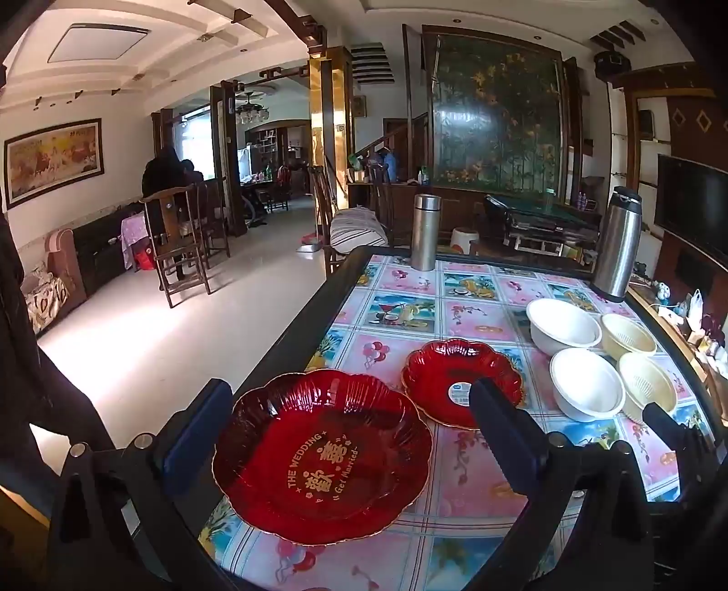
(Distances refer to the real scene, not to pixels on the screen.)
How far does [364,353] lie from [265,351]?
1324 mm

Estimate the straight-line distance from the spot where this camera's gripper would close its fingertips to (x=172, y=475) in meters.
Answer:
0.091

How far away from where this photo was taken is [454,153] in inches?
113.52

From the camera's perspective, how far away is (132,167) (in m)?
3.305

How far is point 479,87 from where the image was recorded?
2355mm

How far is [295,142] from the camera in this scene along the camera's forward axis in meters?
5.359

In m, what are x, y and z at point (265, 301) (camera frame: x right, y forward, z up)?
(-0.672, 2.167, -0.026)

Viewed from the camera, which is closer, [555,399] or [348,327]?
[555,399]

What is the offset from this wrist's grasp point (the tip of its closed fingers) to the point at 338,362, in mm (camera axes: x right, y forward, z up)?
(-16, 263, -57)

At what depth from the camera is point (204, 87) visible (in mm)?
2895

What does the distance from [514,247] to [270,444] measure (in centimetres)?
232.0

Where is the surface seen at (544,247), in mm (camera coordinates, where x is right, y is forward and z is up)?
(1626, 1897, 419)

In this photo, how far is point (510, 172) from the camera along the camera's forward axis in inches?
109.59

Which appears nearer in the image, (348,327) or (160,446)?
(160,446)

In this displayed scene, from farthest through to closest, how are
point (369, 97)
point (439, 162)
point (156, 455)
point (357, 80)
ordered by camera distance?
point (369, 97), point (357, 80), point (439, 162), point (156, 455)

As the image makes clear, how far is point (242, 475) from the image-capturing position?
0.682 ft

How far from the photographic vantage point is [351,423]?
11.38 inches

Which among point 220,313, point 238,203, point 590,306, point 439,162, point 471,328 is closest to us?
point 471,328

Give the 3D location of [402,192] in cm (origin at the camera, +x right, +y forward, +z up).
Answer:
(59.9, 295.8, 117.7)

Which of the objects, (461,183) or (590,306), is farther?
(461,183)

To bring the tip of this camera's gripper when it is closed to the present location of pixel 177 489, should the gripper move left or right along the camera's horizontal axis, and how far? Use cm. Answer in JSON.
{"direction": "left", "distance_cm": 4.9}

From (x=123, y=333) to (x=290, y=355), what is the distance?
7.174ft

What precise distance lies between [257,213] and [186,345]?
3.748 metres

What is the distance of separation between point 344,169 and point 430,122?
120.2 cm

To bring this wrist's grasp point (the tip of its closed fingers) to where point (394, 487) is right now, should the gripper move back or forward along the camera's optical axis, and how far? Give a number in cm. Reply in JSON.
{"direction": "forward", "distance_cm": 7.5}

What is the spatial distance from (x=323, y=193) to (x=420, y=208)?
1295 millimetres

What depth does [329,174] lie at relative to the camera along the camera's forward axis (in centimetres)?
320.0
